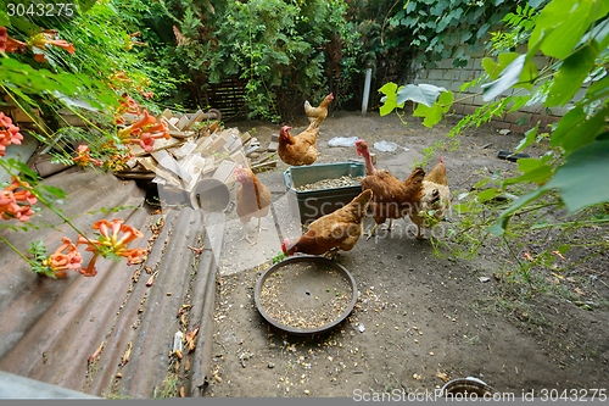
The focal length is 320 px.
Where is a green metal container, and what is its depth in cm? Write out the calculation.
Location: (320, 196)
Edge pixels: (289, 200), (364, 172)
Size in pixels = √((364 − 289)² + (200 − 172)²) = 80 px
Actual size ≈ 48.1 cm
Distance from the camera = focal length × actual size ÷ size in pixels = 320 × 48.1 ÷ 80 = 192.4 cm
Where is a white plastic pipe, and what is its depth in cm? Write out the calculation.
Location: (367, 90)
Edge pixels: (363, 116), (369, 68)
Size in pixels = √((369 − 363)² + (116 − 68)²) = 48 px
Actual size ≈ 64.9 cm
Distance from the camera = focal length × actual size ÷ size in pixels = 320 × 64.9 ÷ 48 = 432.7 cm
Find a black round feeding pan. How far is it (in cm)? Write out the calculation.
Location: (306, 294)
Edge pixels: (255, 296), (356, 292)
Size in pixels = √((356 − 255)² + (296 − 292)²) = 101 px
Actual size ≈ 46.6 cm
Distance from the camera = focal length × actual size ÷ size in pixels = 320 × 46.6 ÷ 101 = 147.6 cm
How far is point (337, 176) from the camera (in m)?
2.16
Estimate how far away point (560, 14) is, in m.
0.56
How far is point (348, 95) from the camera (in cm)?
463.1
